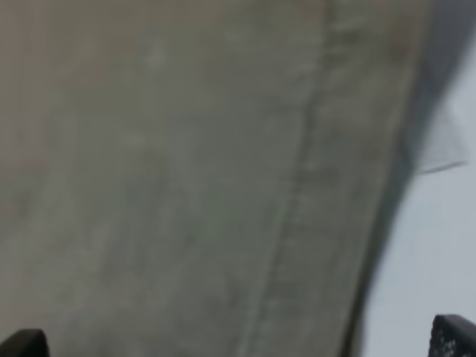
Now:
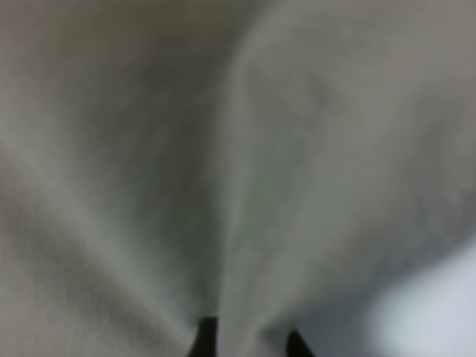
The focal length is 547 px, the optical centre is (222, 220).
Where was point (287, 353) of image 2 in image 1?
on the gripper
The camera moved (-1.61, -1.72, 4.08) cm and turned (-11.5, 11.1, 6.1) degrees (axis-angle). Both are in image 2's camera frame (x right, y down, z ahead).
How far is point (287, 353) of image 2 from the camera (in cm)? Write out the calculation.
Same point in image 1: it moves with the camera, so can't triangulate
Depth by eye ≈ 10.2 cm
